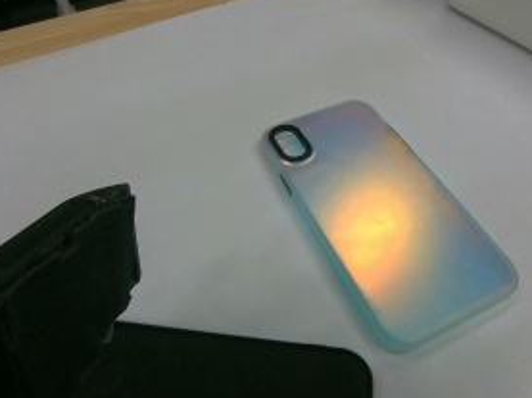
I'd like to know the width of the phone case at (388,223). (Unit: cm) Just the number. 7.8
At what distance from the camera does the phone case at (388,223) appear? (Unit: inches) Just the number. 8.1
